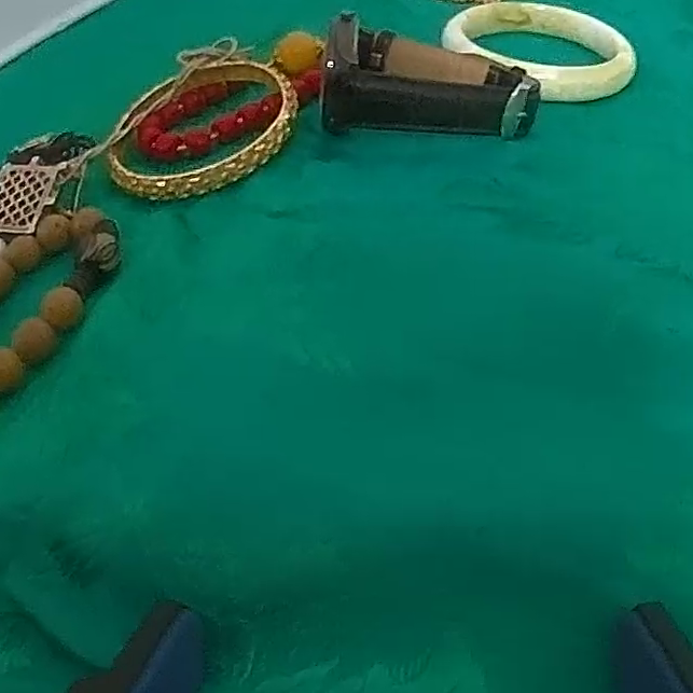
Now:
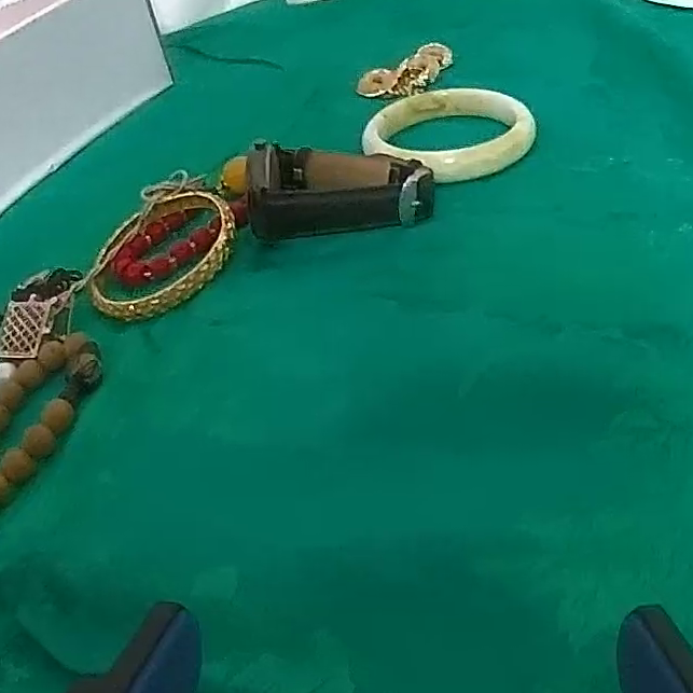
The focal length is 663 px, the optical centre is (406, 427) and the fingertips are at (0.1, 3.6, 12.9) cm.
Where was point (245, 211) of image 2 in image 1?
[314, 89]
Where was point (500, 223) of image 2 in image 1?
[605, 156]
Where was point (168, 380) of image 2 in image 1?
[209, 278]
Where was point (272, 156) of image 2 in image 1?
[357, 32]
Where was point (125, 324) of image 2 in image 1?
[151, 205]
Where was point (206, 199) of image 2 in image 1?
[260, 72]
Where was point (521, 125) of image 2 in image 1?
[623, 56]
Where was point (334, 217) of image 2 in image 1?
[421, 112]
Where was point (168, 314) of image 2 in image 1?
[209, 197]
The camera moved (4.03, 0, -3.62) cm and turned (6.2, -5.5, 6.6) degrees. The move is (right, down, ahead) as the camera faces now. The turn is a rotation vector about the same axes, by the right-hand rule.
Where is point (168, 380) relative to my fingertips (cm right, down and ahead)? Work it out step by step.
Match in image 1: (209, 278)
Lens distortion: small
Without the rotation = (209, 278) rotated by (-6.2, 5.5, -6.6) degrees = (268, 373)
Parallax in x = 268 - 168 = 100 px
Pixels from centre = 268 - 406 = -138 px
Depth = (focal length * move right - pixels from centre * move ahead) / parallax = (663 * 4.03 - (-138) * (-3.62)) / 100 = (2671.89 - 499.56) / 100 = 2172.33 / 100 = 21.7 cm
Right of the camera ≈ -8.2 cm
Down from the camera ≈ -1.6 cm
Offset = (right, down, depth) - fingertips = (-8.2, -1.6, 21.7) - (0.1, 3.6, 12.9) = (-8.3, -5.2, 8.8) cm
Between the fingers? no
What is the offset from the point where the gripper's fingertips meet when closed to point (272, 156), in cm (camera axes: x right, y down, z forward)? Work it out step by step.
Match in image 1: (357, 32)
Lens distortion: noticeable, but triangulation still works here
Without the rotation = (357, 32) rotated by (-6.2, 5.5, -6.6) degrees = (383, 129)
Parallax in x = 383 - 272 = 111 px
Pixels from centre = 383 - 406 = -23 px
Depth = (focal length * move right - pixels from centre * move ahead) / parallax = (663 * 4.03 - (-23) * (-3.62)) / 111 = (2671.89 - 83.26) / 111 = 2588.63 / 111 = 23.3 cm
Right of the camera ≈ -5.1 cm
Down from the camera ≈ -10.3 cm
Offset = (right, down, depth) - fingertips = (-5.1, -10.3, 23.3) - (0.1, 3.6, 12.9) = (-5.2, -13.9, 10.4) cm
Between the fingers? no
